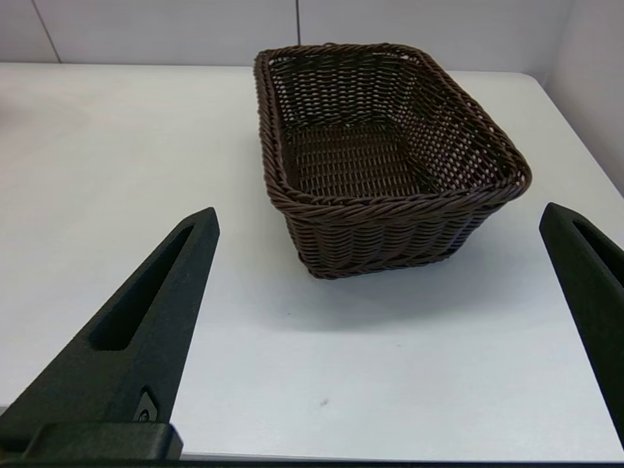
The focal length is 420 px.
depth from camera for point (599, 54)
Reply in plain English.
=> The z-distance from the camera to point (599, 54) is 572 millimetres.
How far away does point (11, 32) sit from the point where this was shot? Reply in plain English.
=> The distance from the camera to point (11, 32) comes out to 757 millimetres.
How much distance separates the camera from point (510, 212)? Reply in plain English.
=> Relative to the camera, point (510, 212) sits at a depth of 443 millimetres.
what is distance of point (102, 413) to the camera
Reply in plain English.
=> The camera sees point (102, 413) at a depth of 68 millimetres.
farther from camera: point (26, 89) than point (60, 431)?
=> yes
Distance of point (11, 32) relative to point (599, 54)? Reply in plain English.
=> distance from point (599, 54) to point (11, 32) is roughly 950 millimetres
